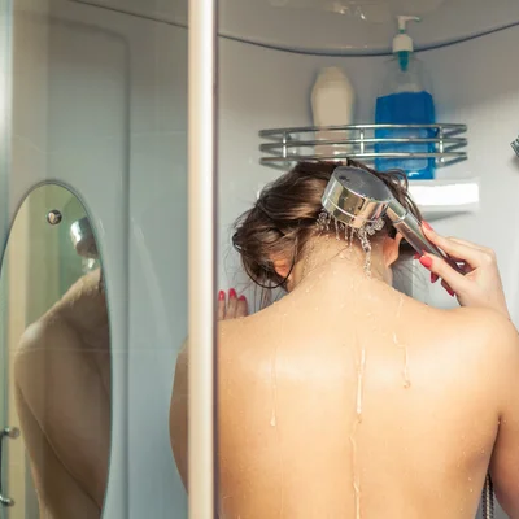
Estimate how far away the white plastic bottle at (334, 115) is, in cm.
129.1
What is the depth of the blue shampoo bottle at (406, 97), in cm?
132.6
